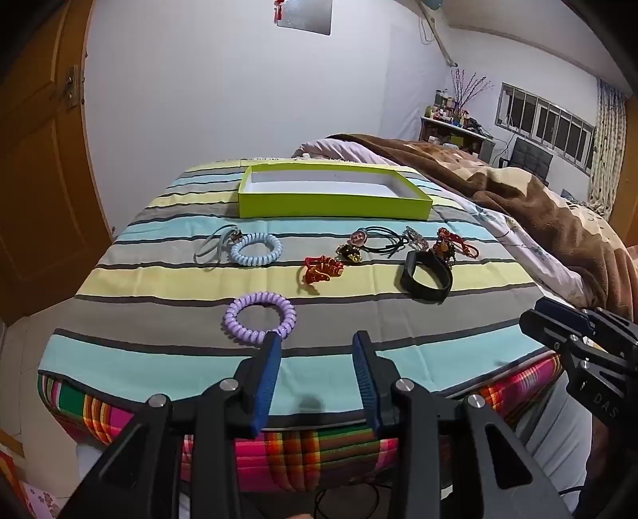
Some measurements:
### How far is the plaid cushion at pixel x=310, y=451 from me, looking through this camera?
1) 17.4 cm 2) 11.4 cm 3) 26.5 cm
2) 11.4 cm

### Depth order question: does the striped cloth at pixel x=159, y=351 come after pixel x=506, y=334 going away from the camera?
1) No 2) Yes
1) No

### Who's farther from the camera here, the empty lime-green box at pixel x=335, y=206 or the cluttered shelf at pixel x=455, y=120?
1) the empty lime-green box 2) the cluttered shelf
2) the cluttered shelf

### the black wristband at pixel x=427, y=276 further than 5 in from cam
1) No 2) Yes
2) Yes

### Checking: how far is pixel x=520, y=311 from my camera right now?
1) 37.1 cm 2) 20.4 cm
2) 20.4 cm

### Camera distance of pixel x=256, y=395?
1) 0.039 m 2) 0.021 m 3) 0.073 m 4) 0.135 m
3) 0.073 m

